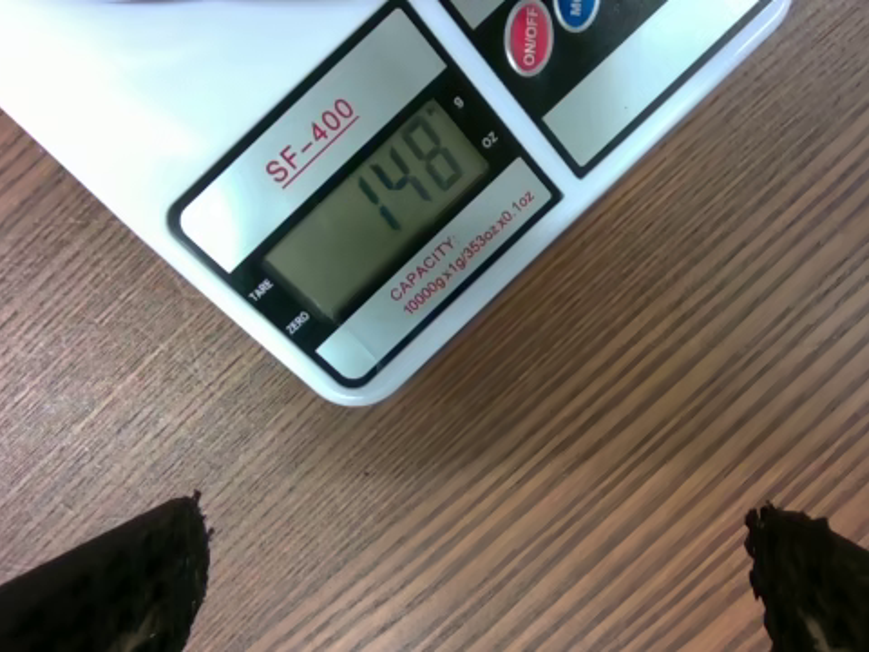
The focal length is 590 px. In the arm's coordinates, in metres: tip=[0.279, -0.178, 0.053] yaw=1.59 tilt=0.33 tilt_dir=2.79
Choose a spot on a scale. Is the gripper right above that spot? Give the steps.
Scale: pixel (350, 151)
Spot straight below the gripper: (460, 415)
Error right in the image ≈ -0.026 m
Error up in the image ≈ 0.066 m
Image right, in the arm's axes = (cos(yaw), sin(yaw)) = (cos(1.59), sin(1.59)) = (-0.019, 1.000)
Image up, in the arm's axes = (-sin(yaw), cos(yaw)) = (-1.000, -0.019)
Move = error right * image right + error up * image up = -0.026 * (-0.019, 1.000) + 0.066 * (-1.000, -0.019) = (-0.066, -0.027) m
Goal = tip + move = (0.279, -0.178) + (-0.066, -0.027) = (0.213, -0.205) m
Distance to move = sqrt((-0.066)^2 + (-0.027)^2) = 0.071 m
Lined up (within 0.02 m)? 0.071 >= 0.02, so no
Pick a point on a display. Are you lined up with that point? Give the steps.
Display: pixel (402, 189)
Spot straight below the gripper: (460, 415)
Error right in the image ≈ -0.015 m
Error up in the image ≈ 0.058 m
Image right, in the arm's axes = (cos(yaw), sin(yaw)) = (cos(1.59), sin(1.59)) = (-0.019, 1.000)
Image up, in the arm's axes = (-sin(yaw), cos(yaw)) = (-1.000, -0.019)
Move = error right * image right + error up * image up = -0.015 * (-0.019, 1.000) + 0.058 * (-1.000, -0.019) = (-0.058, -0.016) m
Goal = tip + move = (0.279, -0.178) + (-0.058, -0.016) = (0.221, -0.194) m
Distance to move = sqrt((-0.058)^2 + (-0.016)^2) = 0.060 m
Lined up (within 0.02 m)? 0.060 >= 0.02, so no
